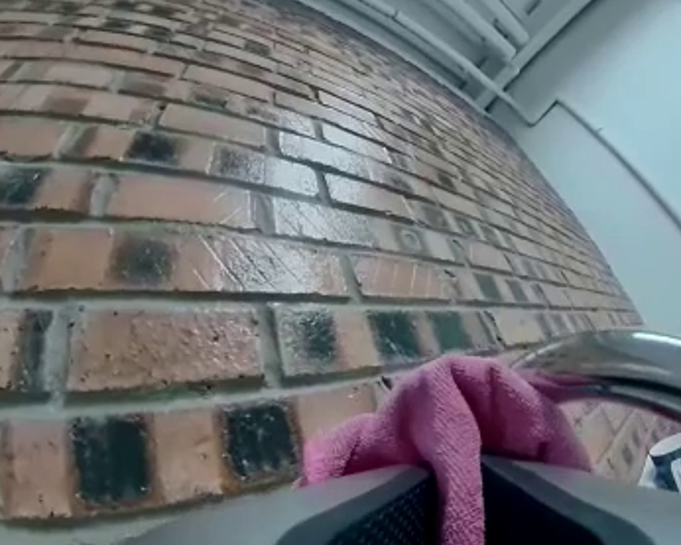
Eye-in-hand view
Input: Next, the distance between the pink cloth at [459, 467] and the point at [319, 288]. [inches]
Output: 7.1 inches
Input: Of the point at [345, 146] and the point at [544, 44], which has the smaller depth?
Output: Pretty sure it's the point at [345, 146].
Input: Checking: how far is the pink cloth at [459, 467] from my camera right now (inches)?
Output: I'd estimate 3.1 inches.
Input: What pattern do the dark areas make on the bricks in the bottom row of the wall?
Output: Dark, blackish square patches
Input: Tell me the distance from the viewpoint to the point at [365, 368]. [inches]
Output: The point at [365, 368] sits about 8.4 inches away.
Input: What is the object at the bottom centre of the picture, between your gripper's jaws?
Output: It is a pink cloth with a fuzzy, towel-like texture.
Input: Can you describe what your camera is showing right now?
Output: A glossy brick wall in reddish-brown and black fills most of the view, curved by the wide-angle lens. Your gripper is at the bottom with a bunched-up pink cloth, and a shiny curved metal piece is to its right. White pipes and a pale wall or ceiling are visible at the upper right.
